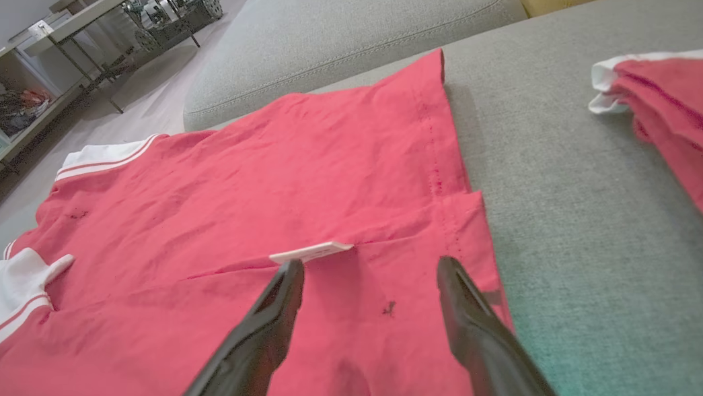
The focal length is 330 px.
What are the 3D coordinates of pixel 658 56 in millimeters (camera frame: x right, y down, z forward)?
(135, -63, 144)

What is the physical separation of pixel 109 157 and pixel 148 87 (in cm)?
212.9

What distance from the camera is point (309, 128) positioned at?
25.5 cm

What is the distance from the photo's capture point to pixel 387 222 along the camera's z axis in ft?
0.501

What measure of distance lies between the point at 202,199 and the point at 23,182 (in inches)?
89.99

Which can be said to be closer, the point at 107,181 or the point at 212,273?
the point at 212,273

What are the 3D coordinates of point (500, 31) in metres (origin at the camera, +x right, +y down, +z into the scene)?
(0.130, -0.144, 0.299)

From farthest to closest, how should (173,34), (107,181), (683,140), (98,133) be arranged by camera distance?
(173,34)
(98,133)
(107,181)
(683,140)

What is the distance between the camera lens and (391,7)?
48.5 centimetres

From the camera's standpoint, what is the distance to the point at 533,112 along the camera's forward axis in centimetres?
18.9

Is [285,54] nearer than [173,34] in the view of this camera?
Yes

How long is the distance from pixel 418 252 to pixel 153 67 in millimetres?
2832

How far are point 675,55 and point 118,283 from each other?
322mm

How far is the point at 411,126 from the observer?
0.194 metres

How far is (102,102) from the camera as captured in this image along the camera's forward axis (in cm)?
228.3

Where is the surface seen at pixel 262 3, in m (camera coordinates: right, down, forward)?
(-0.186, -0.404, 0.747)

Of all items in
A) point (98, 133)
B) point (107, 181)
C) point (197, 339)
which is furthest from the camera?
point (98, 133)

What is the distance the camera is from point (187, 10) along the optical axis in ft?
8.480

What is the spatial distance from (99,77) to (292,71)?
2.722 m

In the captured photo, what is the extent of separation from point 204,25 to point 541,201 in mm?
3063

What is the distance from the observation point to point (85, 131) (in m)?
1.986

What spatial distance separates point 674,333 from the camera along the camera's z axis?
97 mm

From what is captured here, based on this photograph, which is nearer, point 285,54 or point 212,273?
point 212,273
